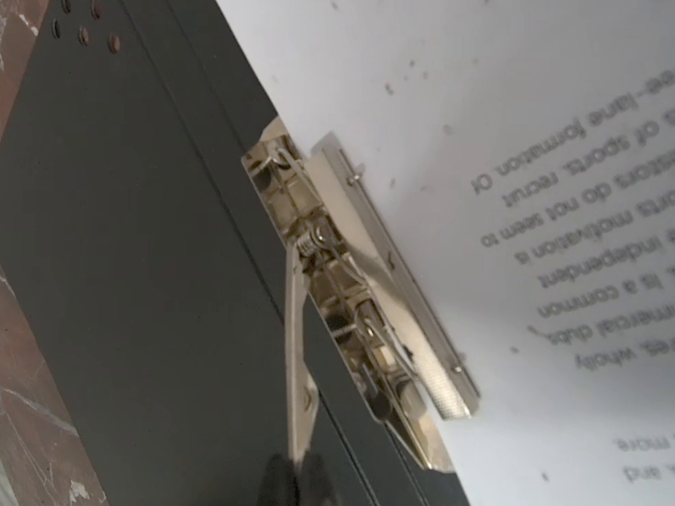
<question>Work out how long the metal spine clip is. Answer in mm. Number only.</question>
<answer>79</answer>
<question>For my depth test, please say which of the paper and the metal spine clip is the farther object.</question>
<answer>metal spine clip</answer>
